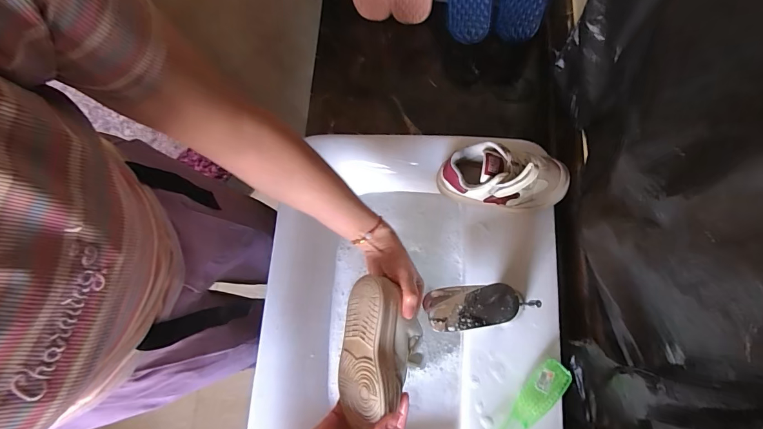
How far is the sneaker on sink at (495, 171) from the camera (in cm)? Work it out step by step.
Opposite edges: (441, 165), (567, 189)
Actual size ≈ 18.9 cm
Size in pixels = √((567 − 441)² + (189 − 165)²) = 128 px
Focal length ≈ 370 px
Distance from the camera = focal length × actual size ÷ size in pixels = 370 × 18.9 ÷ 128 = 54.6 cm
